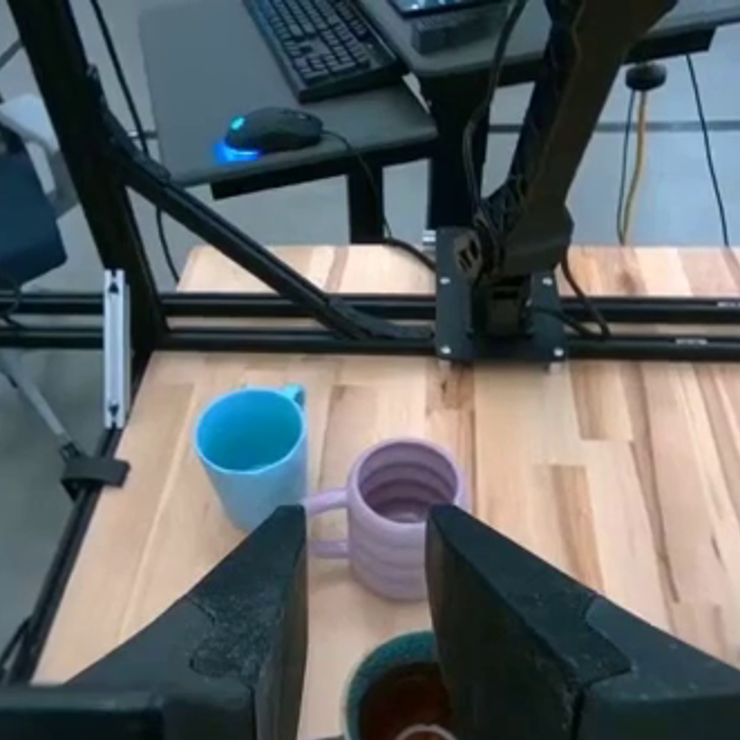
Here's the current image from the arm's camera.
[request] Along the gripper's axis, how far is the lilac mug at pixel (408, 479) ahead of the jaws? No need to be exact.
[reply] roughly 39 centimetres
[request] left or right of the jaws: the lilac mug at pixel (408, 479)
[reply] right
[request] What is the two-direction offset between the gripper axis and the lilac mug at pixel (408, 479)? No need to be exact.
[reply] right by 7 centimetres, then down by 19 centimetres
